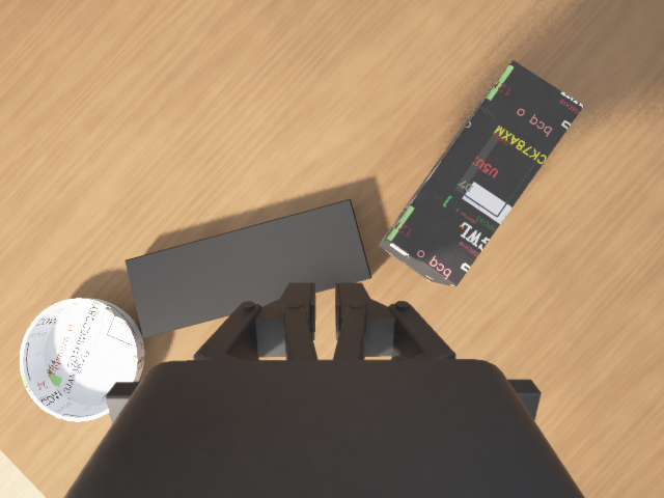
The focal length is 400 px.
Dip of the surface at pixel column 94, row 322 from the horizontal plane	0 degrees
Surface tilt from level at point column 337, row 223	0 degrees
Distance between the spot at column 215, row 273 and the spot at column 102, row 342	85 millimeters
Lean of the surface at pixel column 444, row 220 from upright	90 degrees
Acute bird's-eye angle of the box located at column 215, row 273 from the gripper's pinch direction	15 degrees
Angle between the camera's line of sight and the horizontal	86 degrees
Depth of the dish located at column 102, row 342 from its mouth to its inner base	13 millimeters
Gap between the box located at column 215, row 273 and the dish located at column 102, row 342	4 millimeters
